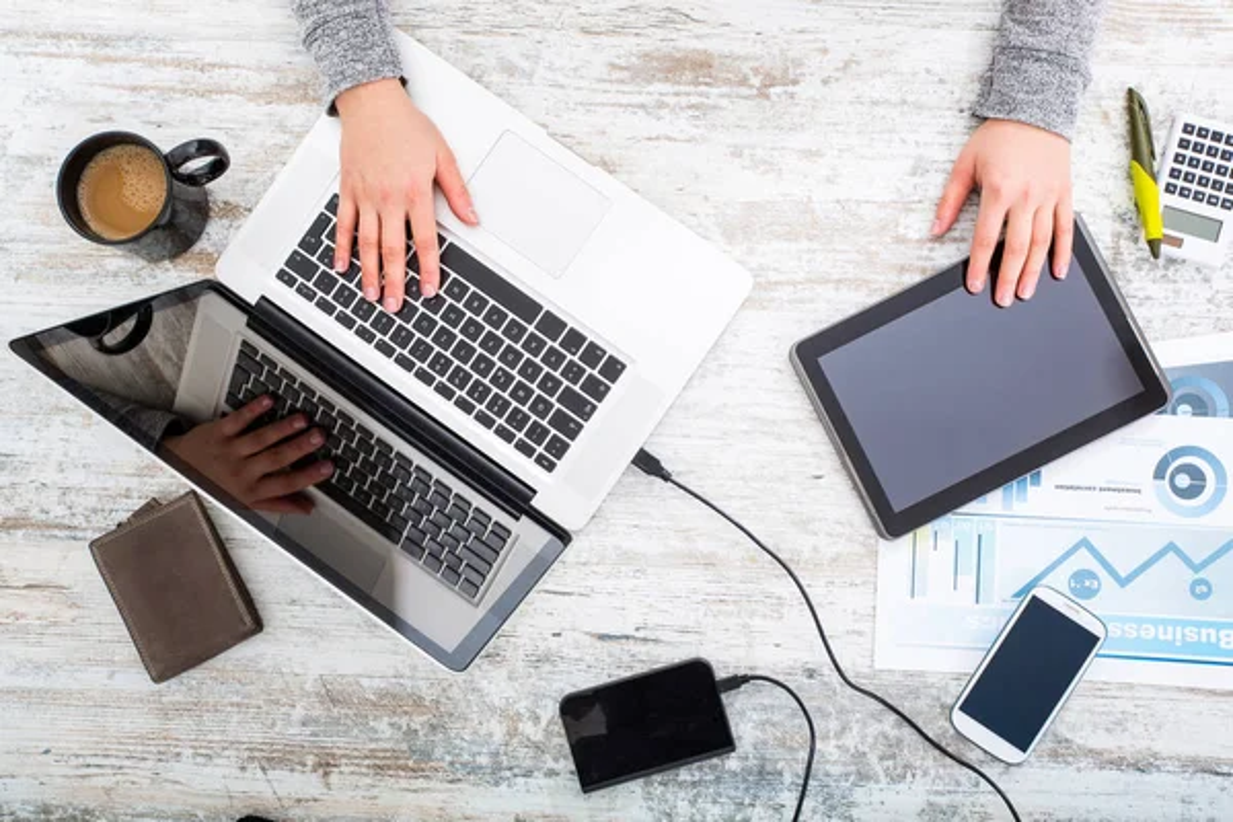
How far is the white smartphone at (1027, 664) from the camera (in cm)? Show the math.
Opposite edges: (1076, 602), (979, 748)
True size across the view ≈ 15.7 cm
Apparent size = √((1076 − 979)² + (748 − 602)²) = 175 px
Focal length ≈ 1030 px
Distance from the camera = focal length × true size ÷ apparent size = 1030 × 15.7 ÷ 175 = 92.4 cm
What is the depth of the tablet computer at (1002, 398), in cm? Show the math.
Opposite edges: (833, 445), (1126, 300)
True size across the view ≈ 28.4 cm
Apparent size = √((1126 − 833)² + (445 − 300)²) = 327 px
Distance from the camera = focal length × true size ÷ apparent size = 1030 × 28.4 ÷ 327 = 89.5 cm
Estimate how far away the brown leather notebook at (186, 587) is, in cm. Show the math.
Opposite edges: (137, 510), (211, 659)
True size across the view ≈ 15.1 cm
Apparent size = √((211 − 137)² + (659 − 510)²) = 166 px
Distance from the camera = focal length × true size ÷ apparent size = 1030 × 15.1 ÷ 166 = 93.7 cm
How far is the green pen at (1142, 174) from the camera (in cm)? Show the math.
Opposite edges: (1133, 88), (1153, 257)
True size across the view ≈ 15.2 cm
Apparent size = √((1153 − 1133)² + (257 − 88)²) = 170 px
Distance from the camera = focal length × true size ÷ apparent size = 1030 × 15.2 ÷ 170 = 92.1 cm
